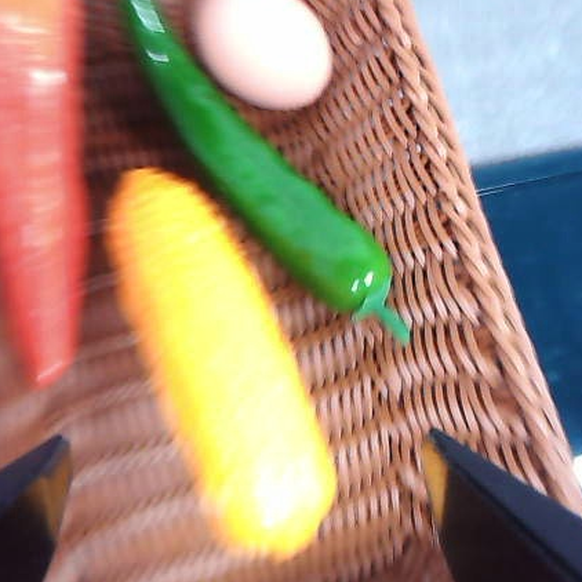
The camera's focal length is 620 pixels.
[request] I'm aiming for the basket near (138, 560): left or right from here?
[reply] left
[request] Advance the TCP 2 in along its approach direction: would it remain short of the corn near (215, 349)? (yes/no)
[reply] Yes.
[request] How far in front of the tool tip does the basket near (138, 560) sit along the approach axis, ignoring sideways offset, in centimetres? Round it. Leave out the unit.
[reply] 8
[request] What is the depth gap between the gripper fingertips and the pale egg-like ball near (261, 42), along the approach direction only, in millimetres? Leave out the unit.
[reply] 156
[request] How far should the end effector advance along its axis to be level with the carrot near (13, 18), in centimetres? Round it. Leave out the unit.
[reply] 12
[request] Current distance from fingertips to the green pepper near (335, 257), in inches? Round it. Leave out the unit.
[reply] 5
